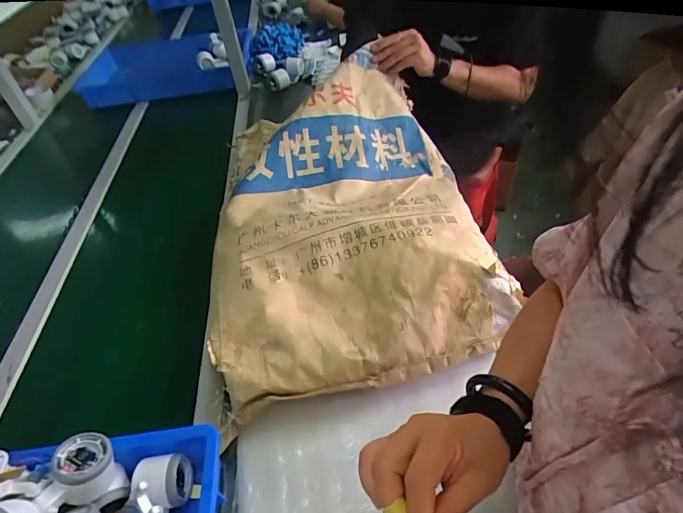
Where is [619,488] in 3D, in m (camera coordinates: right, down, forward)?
(0.164, 0.137, 0.251)

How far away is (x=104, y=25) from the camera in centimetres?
198.9

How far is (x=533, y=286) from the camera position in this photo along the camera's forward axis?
1370 millimetres

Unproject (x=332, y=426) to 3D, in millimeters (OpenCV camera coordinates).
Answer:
(-12, 227, 567)

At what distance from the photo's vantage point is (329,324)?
0.593m

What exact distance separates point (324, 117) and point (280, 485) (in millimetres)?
621

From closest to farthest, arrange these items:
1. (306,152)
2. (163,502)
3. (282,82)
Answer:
(163,502)
(306,152)
(282,82)

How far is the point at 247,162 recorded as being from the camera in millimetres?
960

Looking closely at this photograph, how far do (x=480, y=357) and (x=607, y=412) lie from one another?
32.6 centimetres

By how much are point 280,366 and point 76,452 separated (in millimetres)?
246

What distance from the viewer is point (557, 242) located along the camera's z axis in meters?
0.407

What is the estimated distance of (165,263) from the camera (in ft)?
5.478

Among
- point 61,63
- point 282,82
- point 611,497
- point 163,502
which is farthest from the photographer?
point 61,63

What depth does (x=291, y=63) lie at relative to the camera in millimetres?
1314

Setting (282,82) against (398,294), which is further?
(282,82)

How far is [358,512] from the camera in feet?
1.648

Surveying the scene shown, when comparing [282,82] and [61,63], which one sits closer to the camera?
[282,82]

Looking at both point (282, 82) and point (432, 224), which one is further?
point (282, 82)

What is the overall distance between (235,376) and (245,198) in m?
0.326

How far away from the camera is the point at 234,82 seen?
126.4cm

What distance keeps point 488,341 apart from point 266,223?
1.243ft

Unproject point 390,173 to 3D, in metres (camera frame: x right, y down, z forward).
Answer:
(0.092, -0.157, 0.808)

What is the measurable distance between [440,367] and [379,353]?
8.6 cm
